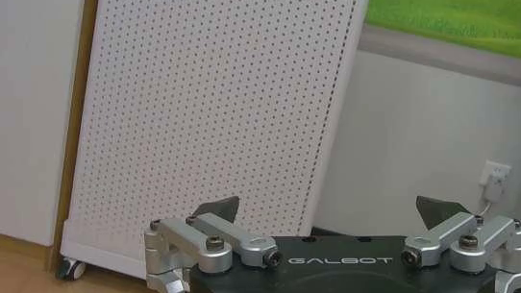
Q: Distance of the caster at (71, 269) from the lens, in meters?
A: 0.870 meters
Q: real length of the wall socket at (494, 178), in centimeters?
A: 12.8 centimeters
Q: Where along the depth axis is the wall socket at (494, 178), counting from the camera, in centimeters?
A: 121.9 centimeters
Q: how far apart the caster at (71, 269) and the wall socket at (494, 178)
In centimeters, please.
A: 121.0 centimeters
